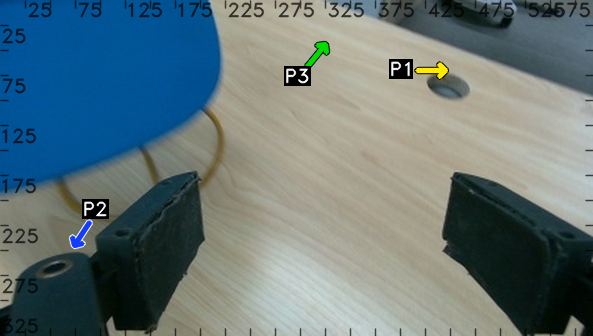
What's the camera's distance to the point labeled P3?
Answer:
approximately 42.0 centimetres
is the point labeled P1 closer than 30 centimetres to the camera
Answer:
nope
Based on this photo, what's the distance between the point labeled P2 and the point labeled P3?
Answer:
approximately 36.5 centimetres
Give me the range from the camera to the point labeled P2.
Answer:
approximately 24.3 centimetres
